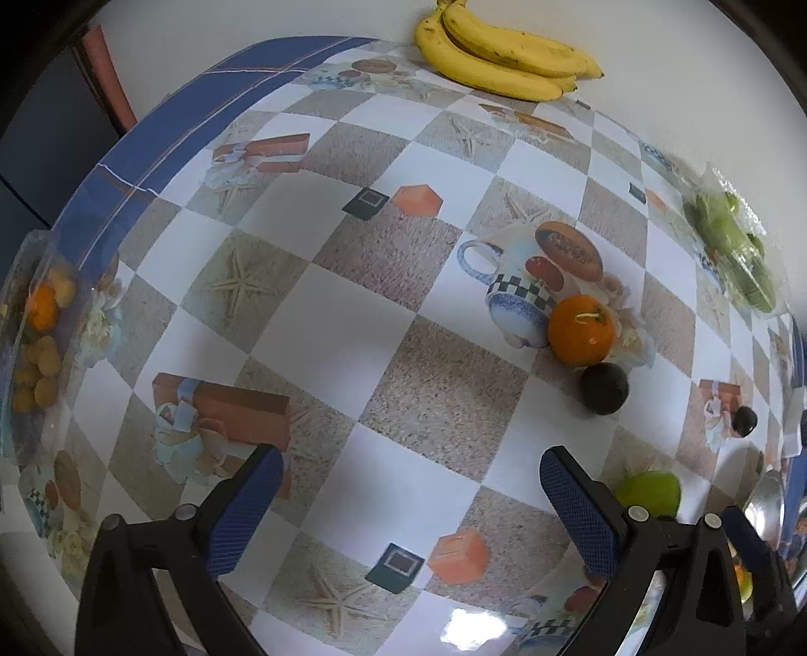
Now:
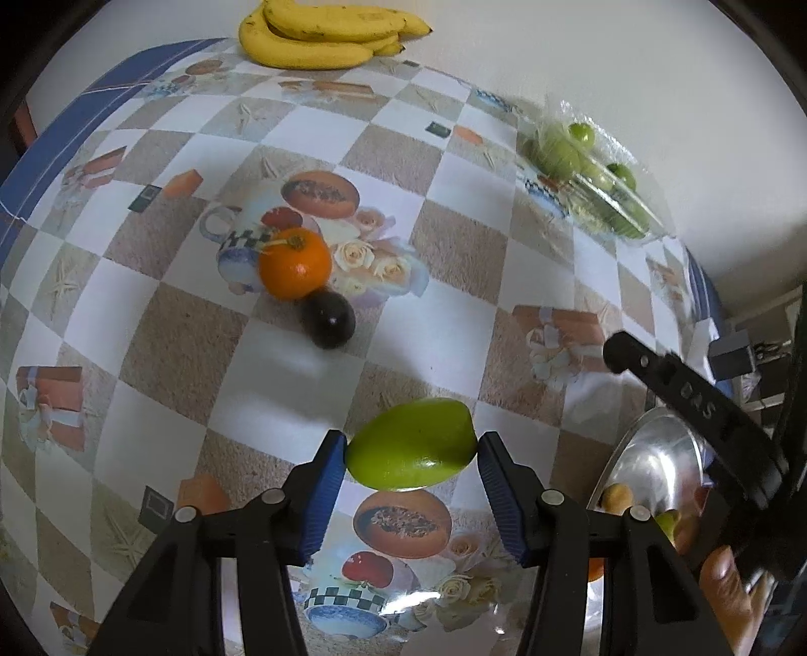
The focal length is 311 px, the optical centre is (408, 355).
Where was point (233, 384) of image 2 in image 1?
[513, 441]
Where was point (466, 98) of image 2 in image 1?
[639, 154]
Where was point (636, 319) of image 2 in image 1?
[760, 389]
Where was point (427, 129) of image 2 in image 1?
[630, 191]
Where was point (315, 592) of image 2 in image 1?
[535, 625]
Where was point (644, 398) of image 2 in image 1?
[757, 461]
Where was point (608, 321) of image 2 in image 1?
[745, 392]
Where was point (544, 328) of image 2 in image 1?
[713, 400]
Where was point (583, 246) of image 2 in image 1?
[734, 321]
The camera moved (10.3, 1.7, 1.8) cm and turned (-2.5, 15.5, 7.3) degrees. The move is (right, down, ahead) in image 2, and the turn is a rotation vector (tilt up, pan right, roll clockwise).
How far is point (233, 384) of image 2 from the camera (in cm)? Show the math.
In image 1: (513, 441)
Lens distortion: too large to triangulate
Depth ≈ 13.6 cm
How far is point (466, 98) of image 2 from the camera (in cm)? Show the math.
In image 1: (639, 154)
Lens distortion: too large to triangulate
Depth ≈ 25.7 cm
